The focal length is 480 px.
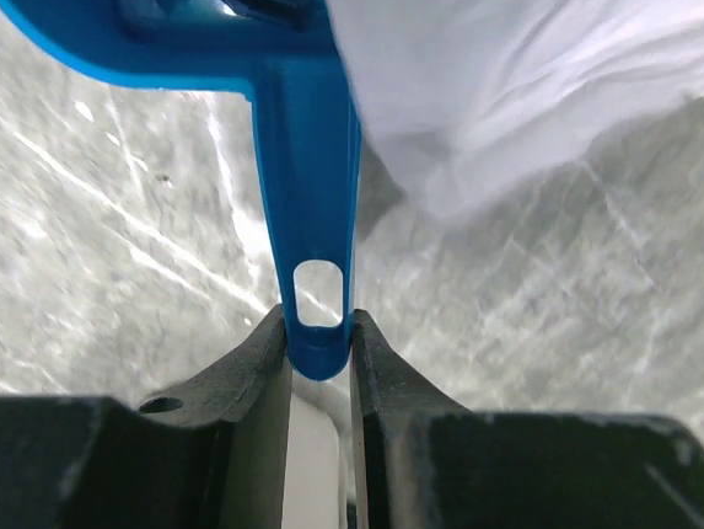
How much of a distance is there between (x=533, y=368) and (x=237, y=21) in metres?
0.177

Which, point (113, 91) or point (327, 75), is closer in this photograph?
point (327, 75)

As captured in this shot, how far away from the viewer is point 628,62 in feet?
0.385

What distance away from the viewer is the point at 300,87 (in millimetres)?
95

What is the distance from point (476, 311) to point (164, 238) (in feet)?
0.388

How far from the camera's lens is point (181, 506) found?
0.169 feet

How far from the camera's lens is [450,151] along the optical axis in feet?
0.441

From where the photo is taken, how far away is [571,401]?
224 millimetres

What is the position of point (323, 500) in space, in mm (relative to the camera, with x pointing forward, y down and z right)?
(204, 100, -12)

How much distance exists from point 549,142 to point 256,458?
11.3 cm

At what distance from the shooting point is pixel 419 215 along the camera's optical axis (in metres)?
0.157

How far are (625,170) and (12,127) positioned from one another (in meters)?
0.184

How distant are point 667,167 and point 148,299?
0.606ft

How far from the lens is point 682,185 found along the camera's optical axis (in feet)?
0.480

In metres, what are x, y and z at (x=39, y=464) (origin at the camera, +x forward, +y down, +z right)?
(0.032, 0.013, -0.021)

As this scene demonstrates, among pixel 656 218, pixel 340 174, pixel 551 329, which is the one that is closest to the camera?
pixel 340 174

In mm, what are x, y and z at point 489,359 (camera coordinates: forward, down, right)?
(205, 40, 58)

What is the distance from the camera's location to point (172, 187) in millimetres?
153

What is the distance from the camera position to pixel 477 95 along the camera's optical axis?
0.120 m

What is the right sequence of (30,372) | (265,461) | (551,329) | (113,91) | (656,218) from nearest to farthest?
(265,461) < (113,91) < (656,218) < (551,329) < (30,372)

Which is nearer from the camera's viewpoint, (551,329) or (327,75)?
(327,75)

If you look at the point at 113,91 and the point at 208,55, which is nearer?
the point at 208,55

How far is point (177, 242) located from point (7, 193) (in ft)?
0.186
